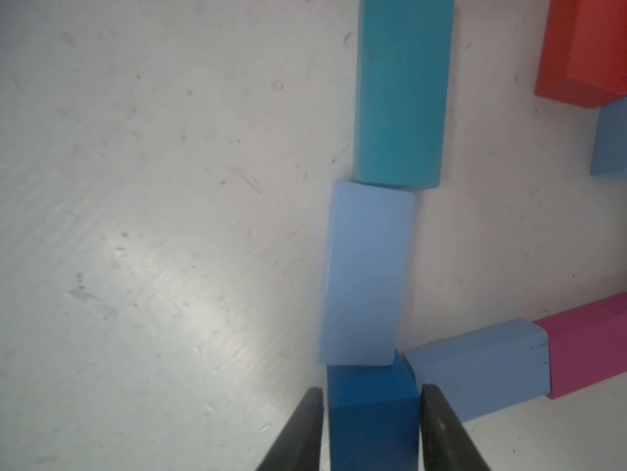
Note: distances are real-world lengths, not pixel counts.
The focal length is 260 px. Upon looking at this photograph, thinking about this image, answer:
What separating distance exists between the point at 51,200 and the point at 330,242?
85mm

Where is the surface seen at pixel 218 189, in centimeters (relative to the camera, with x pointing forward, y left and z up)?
(9.2, 3.1, 1.4)

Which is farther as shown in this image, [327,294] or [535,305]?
[535,305]

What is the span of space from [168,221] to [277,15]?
71 millimetres

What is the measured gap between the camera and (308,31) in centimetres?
8.8

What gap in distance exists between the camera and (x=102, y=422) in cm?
10.0

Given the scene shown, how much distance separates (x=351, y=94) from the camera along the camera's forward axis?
0.092m

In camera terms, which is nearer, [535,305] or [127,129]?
[127,129]

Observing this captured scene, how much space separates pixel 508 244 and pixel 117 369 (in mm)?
156

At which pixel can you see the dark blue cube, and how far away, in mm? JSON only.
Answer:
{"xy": [369, 412], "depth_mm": 76}

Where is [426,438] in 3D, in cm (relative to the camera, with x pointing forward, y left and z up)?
(7.8, -3.6, -5.9)

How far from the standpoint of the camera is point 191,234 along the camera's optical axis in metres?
0.093

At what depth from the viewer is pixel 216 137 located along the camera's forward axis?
9.0 centimetres

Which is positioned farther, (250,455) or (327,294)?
(250,455)

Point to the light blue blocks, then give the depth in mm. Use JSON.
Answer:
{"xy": [364, 273], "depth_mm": 86}

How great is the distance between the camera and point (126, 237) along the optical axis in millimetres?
92

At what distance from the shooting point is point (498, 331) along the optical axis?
0.103 m

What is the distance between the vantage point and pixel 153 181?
90 mm

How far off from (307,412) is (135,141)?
93mm
